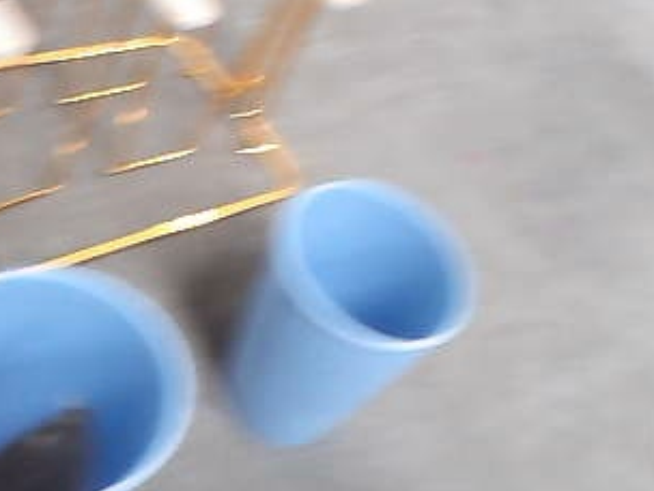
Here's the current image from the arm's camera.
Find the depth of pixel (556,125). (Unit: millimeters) 704 millimeters
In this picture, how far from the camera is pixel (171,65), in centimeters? 58.4 centimeters
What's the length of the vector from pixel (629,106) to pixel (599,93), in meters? 0.028 meters
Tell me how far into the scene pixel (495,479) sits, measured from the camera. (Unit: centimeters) 48.7 centimeters
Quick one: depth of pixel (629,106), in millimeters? 762 millimeters
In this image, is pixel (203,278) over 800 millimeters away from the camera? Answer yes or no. no
